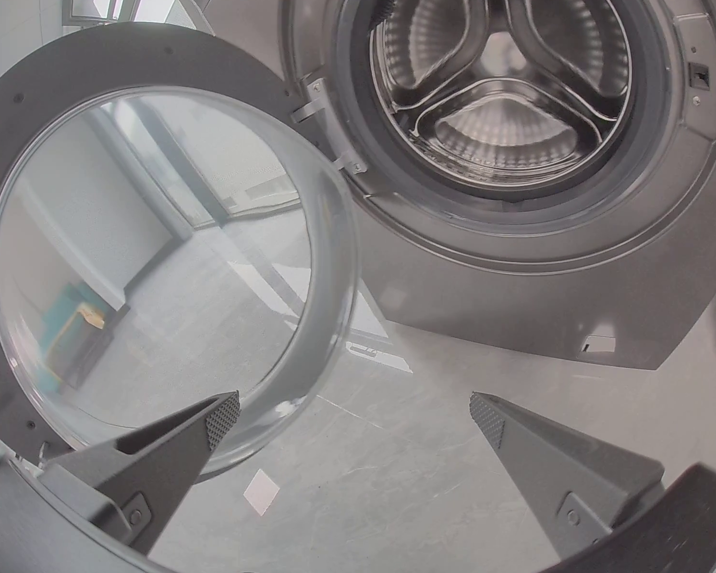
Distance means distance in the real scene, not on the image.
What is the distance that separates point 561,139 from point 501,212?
0.964 feet

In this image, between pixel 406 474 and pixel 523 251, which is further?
pixel 406 474

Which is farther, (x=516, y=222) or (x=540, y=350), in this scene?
(x=540, y=350)

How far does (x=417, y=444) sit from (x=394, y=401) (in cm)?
10.0

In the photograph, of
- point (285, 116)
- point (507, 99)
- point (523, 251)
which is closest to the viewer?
point (285, 116)

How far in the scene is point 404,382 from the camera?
52.1 centimetres

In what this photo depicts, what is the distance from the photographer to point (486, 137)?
42.1 centimetres

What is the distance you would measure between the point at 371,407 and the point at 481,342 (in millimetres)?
265

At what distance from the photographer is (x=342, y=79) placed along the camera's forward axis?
0.219 m

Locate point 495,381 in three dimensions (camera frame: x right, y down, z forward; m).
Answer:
(0.264, 0.184, 0.434)

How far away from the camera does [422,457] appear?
0.400 m

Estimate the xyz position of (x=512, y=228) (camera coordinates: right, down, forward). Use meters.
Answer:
(0.182, -0.066, 0.262)

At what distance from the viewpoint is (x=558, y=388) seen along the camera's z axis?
0.366 m

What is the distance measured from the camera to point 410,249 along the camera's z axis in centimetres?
37.9

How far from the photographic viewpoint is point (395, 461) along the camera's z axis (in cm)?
41.3

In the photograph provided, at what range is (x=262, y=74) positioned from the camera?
20.6cm

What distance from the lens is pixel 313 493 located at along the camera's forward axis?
419 mm

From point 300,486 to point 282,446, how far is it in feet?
0.362

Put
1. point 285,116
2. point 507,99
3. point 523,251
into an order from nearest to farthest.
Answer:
point 285,116 < point 523,251 < point 507,99

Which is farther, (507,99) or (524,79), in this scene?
(507,99)

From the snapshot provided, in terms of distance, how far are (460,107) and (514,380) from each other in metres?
0.548

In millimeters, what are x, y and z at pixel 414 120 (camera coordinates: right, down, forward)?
(130, -370, 486)

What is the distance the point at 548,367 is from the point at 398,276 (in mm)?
342
